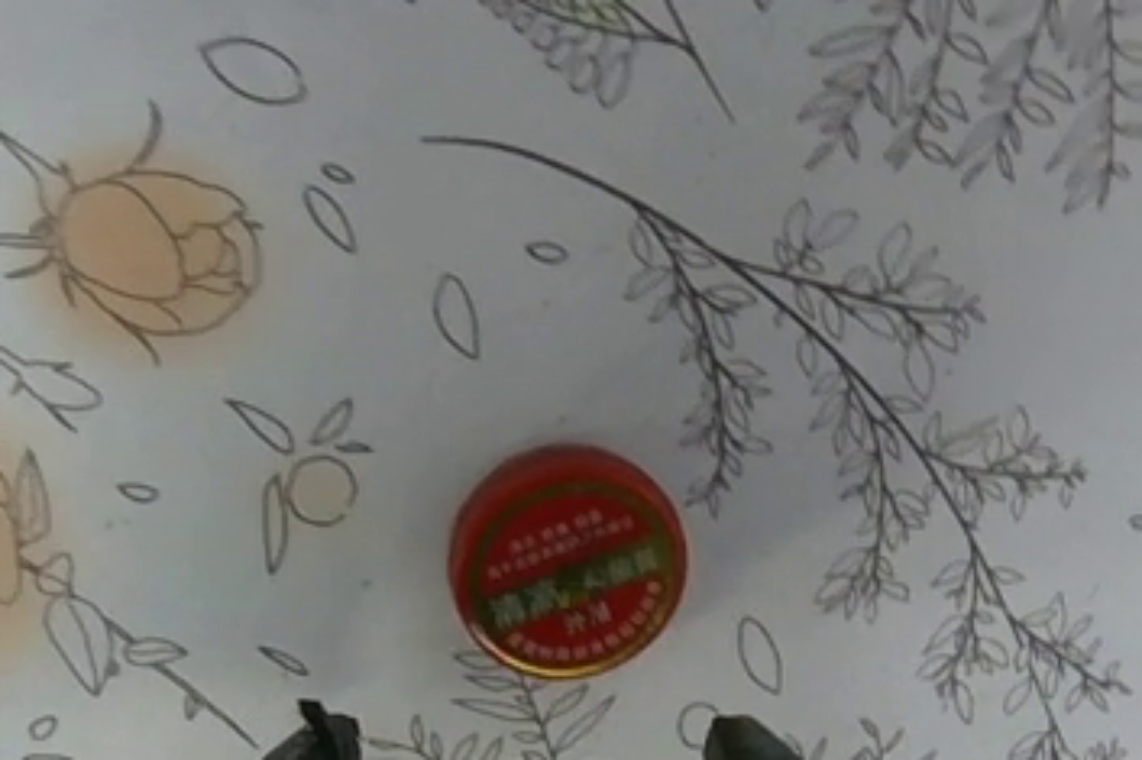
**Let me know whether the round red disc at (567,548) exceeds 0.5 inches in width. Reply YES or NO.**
YES

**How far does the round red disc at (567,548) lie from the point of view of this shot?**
15.1 centimeters

